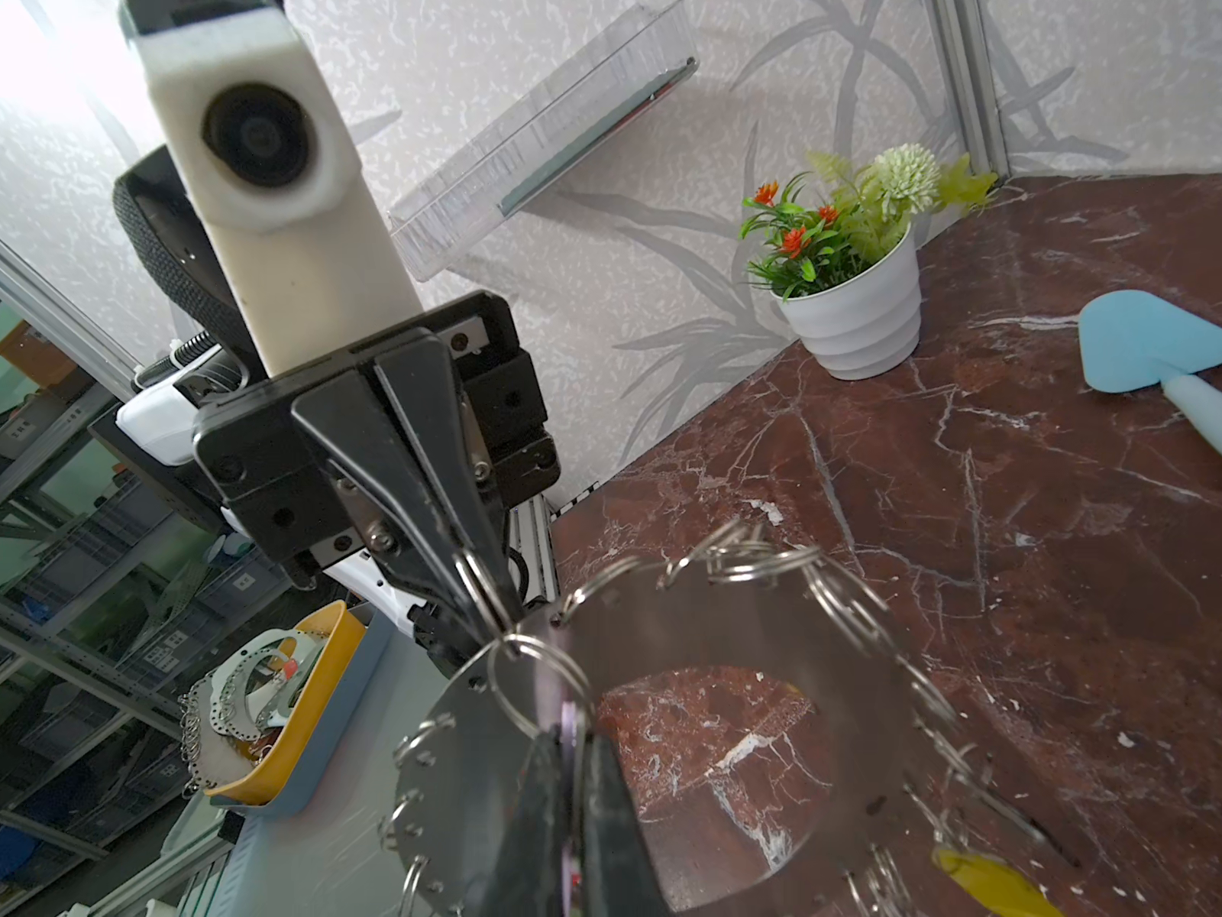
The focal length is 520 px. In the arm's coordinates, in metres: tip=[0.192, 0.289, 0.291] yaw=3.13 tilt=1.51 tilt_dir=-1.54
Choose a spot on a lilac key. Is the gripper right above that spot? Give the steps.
Lilac key: pixel (568, 737)
Spot straight below the gripper: below the image
Offset right in the image ≈ 0.005 m
Offset up in the image ≈ -0.001 m
Image right, in the arm's axes = (cos(yaw), sin(yaw)) = (cos(3.13), sin(3.13)) = (-1.000, 0.012)
Image up, in the arm's axes = (-sin(yaw), cos(yaw)) = (-0.012, -1.000)
Move = offset right × image right + offset up × image up = 0.005 × (-1.000, 0.012) + (-0.001) × (-0.012, -1.000) = (-0.005, 0.001) m
Goal = tip + move = (0.192, 0.289) + (-0.005, 0.001) = (0.187, 0.290) m
Length of the move = √((-0.005)² + 0.001²) = 0.005 m
Lined up (within 0.02 m)? 0.005 < 0.02, so yes
